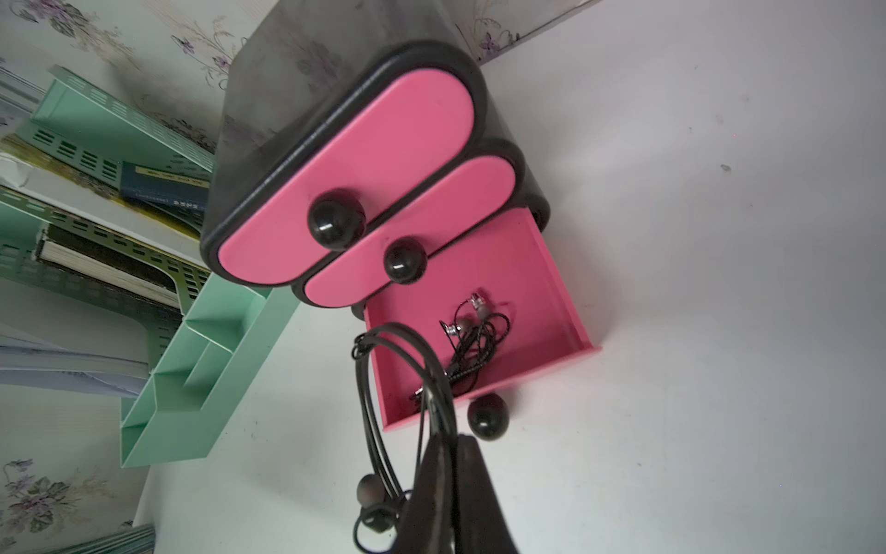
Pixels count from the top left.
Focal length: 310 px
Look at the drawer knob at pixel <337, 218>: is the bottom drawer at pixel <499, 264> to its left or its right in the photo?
right
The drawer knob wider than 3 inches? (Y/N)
N
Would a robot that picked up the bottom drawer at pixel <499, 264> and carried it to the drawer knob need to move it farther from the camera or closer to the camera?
closer
